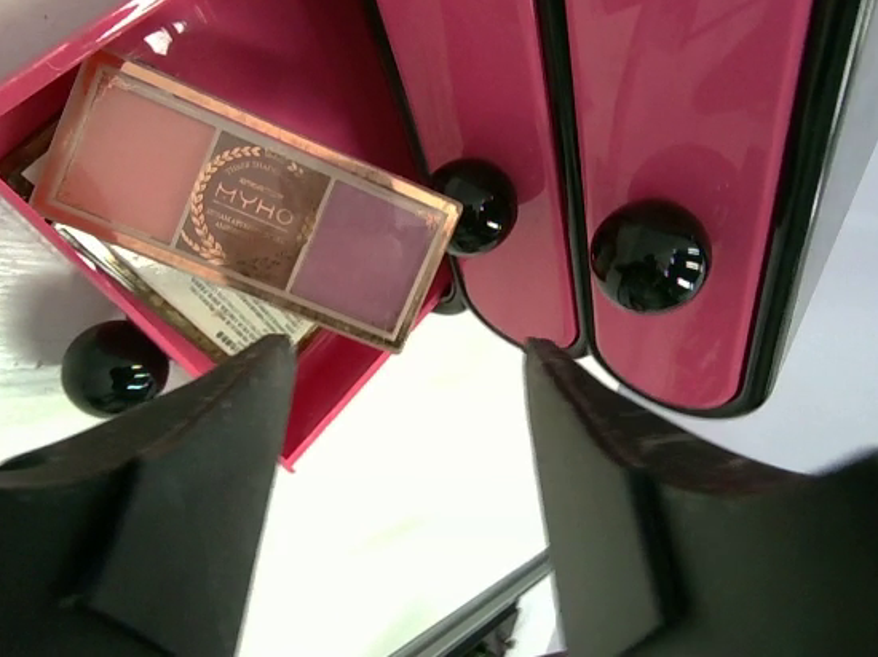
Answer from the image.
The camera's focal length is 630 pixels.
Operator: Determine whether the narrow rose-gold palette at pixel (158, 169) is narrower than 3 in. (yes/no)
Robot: Yes
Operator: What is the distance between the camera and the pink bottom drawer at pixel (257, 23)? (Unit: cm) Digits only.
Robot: 21.1
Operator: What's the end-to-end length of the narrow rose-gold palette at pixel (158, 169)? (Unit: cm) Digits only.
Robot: 10.4
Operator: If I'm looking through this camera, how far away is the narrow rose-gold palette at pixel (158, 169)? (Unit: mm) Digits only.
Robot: 165
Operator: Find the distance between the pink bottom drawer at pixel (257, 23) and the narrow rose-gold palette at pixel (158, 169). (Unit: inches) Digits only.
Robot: 3.0
